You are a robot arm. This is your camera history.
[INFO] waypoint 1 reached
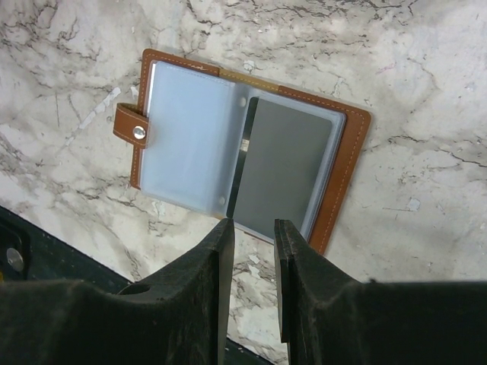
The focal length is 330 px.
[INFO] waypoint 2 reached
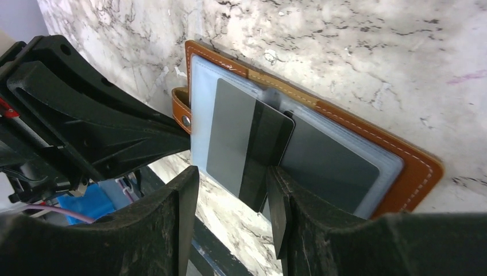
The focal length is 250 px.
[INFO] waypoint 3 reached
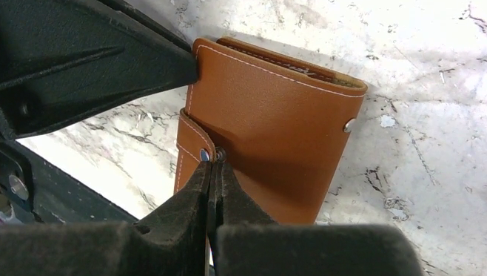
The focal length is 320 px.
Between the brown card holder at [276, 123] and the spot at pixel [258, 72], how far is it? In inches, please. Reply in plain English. My estimate is 0.9 inches.
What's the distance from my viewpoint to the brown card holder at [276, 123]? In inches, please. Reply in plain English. Maybe 5.4 inches.
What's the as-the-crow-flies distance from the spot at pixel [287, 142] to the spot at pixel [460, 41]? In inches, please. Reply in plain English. 2.8 inches
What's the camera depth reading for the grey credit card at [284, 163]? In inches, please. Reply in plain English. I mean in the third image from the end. Somewhere near 7.9 inches.
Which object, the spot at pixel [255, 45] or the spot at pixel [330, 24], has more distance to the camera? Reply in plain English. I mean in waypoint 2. The spot at pixel [255, 45] sits farther back.
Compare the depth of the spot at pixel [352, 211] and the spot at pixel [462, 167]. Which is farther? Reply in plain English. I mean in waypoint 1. The spot at pixel [352, 211], I'd say.
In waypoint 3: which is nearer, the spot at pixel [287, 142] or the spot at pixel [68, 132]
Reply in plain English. Going with the spot at pixel [287, 142].
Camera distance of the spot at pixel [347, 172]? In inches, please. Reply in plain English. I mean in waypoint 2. Around 4.5 inches.
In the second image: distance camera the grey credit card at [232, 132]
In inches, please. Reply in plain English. Maybe 6.4 inches.
